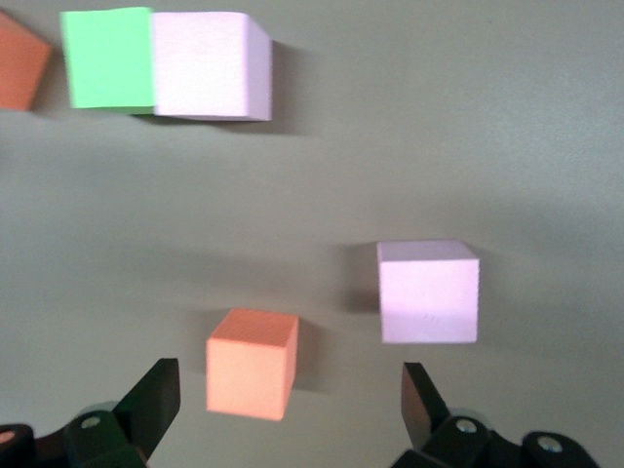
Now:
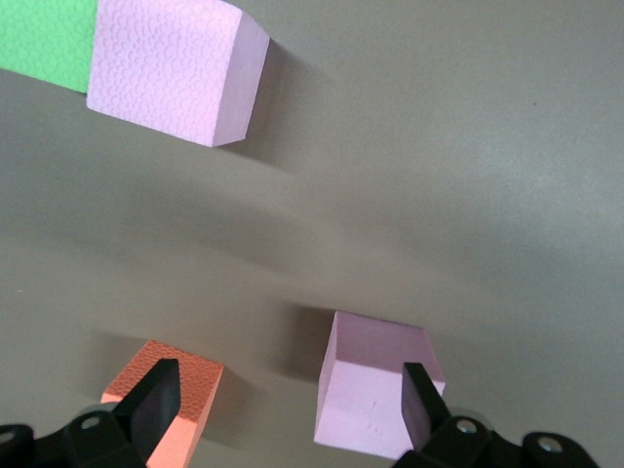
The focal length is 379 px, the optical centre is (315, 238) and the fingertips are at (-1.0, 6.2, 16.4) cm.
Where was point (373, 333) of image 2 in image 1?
[413, 247]
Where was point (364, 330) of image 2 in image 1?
[404, 246]
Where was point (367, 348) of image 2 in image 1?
[408, 254]
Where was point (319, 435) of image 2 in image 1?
[386, 335]
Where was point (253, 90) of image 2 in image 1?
[268, 77]
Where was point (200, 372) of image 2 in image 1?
[280, 321]
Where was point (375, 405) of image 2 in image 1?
[426, 296]
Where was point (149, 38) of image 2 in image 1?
[187, 52]
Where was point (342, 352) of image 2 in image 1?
[388, 258]
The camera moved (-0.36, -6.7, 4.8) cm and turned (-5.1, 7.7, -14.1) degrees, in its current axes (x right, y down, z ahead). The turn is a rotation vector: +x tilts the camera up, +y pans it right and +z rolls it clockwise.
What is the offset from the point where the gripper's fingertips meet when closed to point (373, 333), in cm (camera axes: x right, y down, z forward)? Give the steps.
In image 1: (413, 247)
Lens distortion: small
With the camera's turn undone = (413, 247) rotated by (5.1, -7.7, 14.1) degrees = (360, 231)
Parallax in y = 231 − 333 = -102 px
Pixels from centre = 231 − 238 = -7 px
Depth = (focal length × move down − pixels from centre × move ahead) ÷ parallax = (379 × (-6.7) − (-7) × 4.8) ÷ (-102) = (-2539.3 − (-33.6)) ÷ (-102) = -2505.7 ÷ (-102) = 24.6 cm
Right of the camera = (x − centre x) × depth ÷ focal length = (373 − 315) × 24.6 ÷ 379 = 3.8 cm
Down from the camera = (y − centre y) × depth ÷ focal length = (333 − 238) × 24.6 ÷ 379 = 6.2 cm
From the fingertips = (right, down, depth) − fingertips = (3.8, 6.2, 24.6) − (-1.0, 6.2, 16.4) = (4.8, 0.0, 8.2) cm
Is that point where the fingertips would close? no
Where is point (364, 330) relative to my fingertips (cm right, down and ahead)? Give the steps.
In image 1: (404, 246)
Lens distortion: small
With the camera's turn undone = (404, 246) rotated by (5.1, -7.7, 14.1) degrees = (352, 228)
Parallax in y = 228 − 330 = -102 px
Pixels from centre = 228 − 238 = -10 px
Depth = (focal length × move down − pixels from centre × move ahead) ÷ parallax = (379 × (-6.7) − (-10) × 4.8) ÷ (-102) = (-2539.3 − (-48)) ÷ (-102) = -2491.3 ÷ (-102) = 24.4 cm
Right of the camera = (x − centre x) × depth ÷ focal length = (364 − 315) × 24.4 ÷ 379 = 3.2 cm
Down from the camera = (y − centre y) × depth ÷ focal length = (330 − 238) × 24.4 ÷ 379 = 5.9 cm
From the fingertips = (right, down, depth) − fingertips = (3.2, 5.9, 24.4) − (-1.0, 6.2, 16.4) = (4.2, -0.3, 8.0) cm
Is that point where the fingertips would close? no
